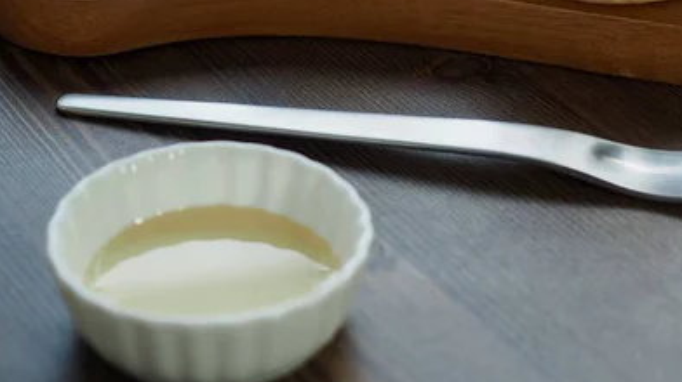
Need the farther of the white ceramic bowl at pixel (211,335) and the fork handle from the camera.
the fork handle
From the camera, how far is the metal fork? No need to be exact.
~524 mm
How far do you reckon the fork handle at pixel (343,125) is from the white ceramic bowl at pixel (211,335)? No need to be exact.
~97 mm
